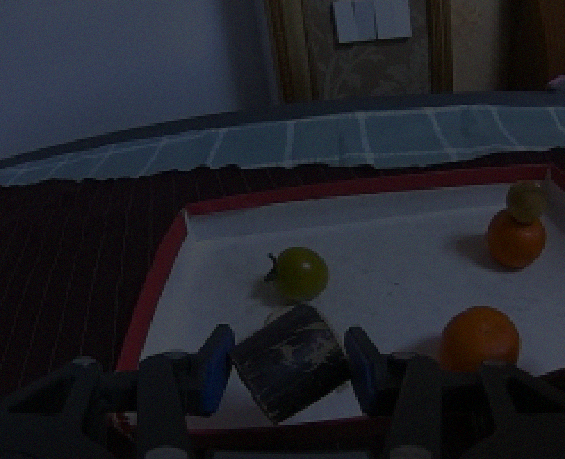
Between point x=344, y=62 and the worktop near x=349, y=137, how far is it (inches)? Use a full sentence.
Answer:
The Euclidean distance from the worktop near x=349, y=137 to point x=344, y=62 measures 15.9 inches.
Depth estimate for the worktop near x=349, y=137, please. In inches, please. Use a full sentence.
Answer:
The worktop near x=349, y=137 has a depth from the camera of 19.0 inches.
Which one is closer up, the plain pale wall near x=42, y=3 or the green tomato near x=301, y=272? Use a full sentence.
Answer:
Of the green tomato near x=301, y=272 and the plain pale wall near x=42, y=3, the one nearer the lens is the green tomato.
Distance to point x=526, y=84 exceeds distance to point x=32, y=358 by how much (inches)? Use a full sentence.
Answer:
Relative to point x=32, y=358, point x=526, y=84 is further back by 25.7 inches.
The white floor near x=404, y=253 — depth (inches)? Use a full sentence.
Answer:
The depth of the white floor near x=404, y=253 is 11.3 inches.
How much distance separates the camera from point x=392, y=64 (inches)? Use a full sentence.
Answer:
The distance between the lens and point x=392, y=64 is 32.9 inches.
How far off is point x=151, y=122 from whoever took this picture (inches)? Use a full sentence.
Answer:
Looking through the camera, point x=151, y=122 is about 34.6 inches away.
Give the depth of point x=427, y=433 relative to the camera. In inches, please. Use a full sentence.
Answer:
Seen from the camera, point x=427, y=433 lies at a depth of 2.6 inches.
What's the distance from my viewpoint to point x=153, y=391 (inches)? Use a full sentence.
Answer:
From where the picture was taken, point x=153, y=391 is about 3.2 inches away.
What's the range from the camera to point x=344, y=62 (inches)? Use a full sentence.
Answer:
Looking through the camera, point x=344, y=62 is about 31.8 inches away.
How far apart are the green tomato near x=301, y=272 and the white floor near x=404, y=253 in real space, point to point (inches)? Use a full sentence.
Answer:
In the real scene, the green tomato near x=301, y=272 and the white floor near x=404, y=253 are separated by 3.3 inches, point to point.
